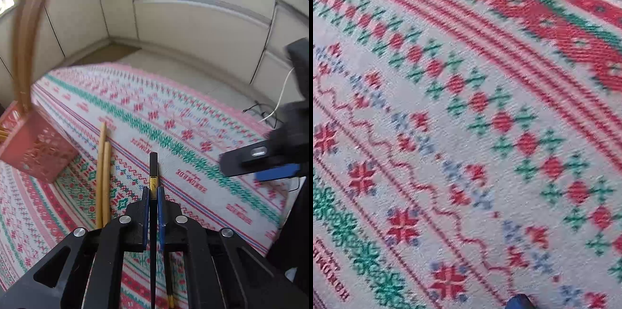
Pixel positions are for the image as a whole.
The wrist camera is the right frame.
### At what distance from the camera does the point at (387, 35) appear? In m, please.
0.142 m

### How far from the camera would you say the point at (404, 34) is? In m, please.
0.139 m

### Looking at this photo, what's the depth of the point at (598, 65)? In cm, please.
11.1 cm

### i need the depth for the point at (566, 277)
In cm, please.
10.9 cm

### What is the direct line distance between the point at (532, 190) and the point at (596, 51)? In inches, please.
2.1 in

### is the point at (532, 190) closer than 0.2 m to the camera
yes

